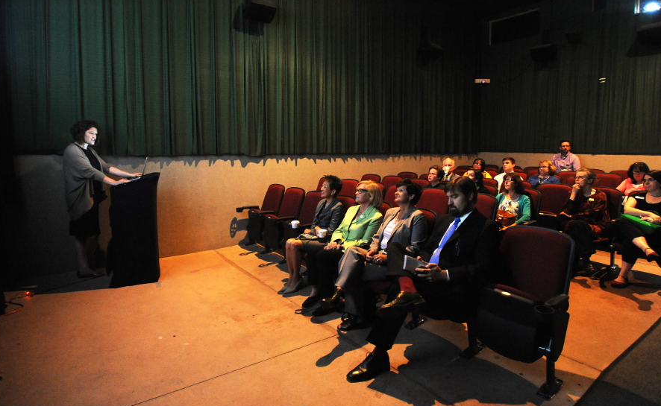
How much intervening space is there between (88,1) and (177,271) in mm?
3228

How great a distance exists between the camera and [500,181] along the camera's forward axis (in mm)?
5665

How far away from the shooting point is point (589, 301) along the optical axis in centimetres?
332

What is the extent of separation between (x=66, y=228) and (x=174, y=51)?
254 cm

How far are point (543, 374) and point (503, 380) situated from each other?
255 millimetres

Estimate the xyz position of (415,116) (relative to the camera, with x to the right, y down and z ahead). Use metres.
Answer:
(1.75, -1.78, 8.07)

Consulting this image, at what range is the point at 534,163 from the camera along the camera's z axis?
8.54 meters

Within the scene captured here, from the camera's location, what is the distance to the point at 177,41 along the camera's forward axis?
4905 millimetres

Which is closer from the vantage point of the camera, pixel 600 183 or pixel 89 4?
pixel 89 4

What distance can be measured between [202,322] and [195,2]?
4161 mm

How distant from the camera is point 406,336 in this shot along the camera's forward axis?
8.91ft

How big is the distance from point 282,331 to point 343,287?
1.87 ft

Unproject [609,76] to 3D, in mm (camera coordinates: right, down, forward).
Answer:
(5185, -2355, 7460)

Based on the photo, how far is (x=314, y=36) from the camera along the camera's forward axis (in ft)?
20.6

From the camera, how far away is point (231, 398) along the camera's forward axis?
2019 millimetres

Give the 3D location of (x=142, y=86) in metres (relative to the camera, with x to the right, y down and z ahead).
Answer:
(-2.32, -1.44, 4.69)

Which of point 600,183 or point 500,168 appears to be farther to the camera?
point 500,168

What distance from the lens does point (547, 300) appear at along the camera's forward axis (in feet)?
6.41

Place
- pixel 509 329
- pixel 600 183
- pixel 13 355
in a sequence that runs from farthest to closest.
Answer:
pixel 600 183 → pixel 13 355 → pixel 509 329

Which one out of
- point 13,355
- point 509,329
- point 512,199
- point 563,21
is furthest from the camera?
point 563,21

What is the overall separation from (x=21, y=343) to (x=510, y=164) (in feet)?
19.3

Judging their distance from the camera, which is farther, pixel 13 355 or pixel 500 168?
pixel 500 168

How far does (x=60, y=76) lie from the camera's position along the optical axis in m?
4.15
